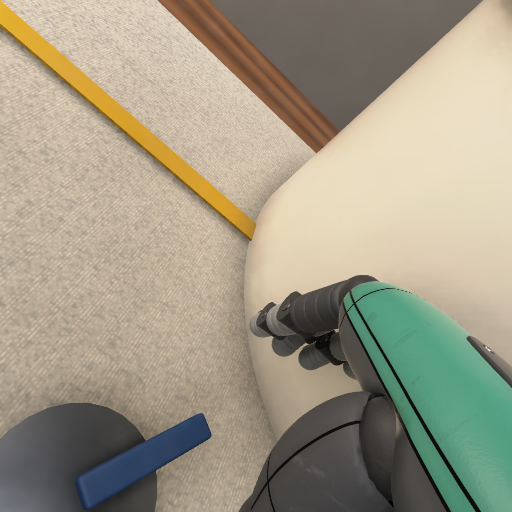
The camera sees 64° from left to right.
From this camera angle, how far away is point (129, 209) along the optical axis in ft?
1.056

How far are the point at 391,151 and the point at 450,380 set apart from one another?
0.666 feet

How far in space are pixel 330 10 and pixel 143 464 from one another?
1828 millimetres

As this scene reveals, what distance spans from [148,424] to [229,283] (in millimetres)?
133

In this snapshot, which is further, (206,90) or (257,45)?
(257,45)

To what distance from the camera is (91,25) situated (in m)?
0.400

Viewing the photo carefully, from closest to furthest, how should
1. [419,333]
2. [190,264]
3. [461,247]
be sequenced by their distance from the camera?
[419,333], [461,247], [190,264]

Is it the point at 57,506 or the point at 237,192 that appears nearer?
the point at 57,506

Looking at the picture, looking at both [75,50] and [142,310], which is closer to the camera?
[142,310]

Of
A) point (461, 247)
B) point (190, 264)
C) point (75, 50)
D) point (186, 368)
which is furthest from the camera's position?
point (75, 50)

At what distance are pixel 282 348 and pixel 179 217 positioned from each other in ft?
0.571

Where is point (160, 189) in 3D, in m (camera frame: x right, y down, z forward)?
(-0.083, -0.058, 0.352)

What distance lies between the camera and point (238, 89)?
0.511 meters

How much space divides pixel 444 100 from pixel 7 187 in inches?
11.09

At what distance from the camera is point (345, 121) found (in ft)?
6.175

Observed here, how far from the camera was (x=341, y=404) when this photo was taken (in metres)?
0.097

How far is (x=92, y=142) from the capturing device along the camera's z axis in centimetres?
33.1

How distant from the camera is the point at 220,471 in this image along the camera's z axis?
0.266 meters

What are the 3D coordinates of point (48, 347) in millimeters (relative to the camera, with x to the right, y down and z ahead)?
(-122, 54, 239)

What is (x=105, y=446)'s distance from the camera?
0.190 m

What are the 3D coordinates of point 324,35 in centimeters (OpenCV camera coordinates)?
(28.4, -91.6, 168.6)

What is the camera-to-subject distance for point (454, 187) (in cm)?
21.2

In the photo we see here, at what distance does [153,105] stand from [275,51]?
5.221 feet
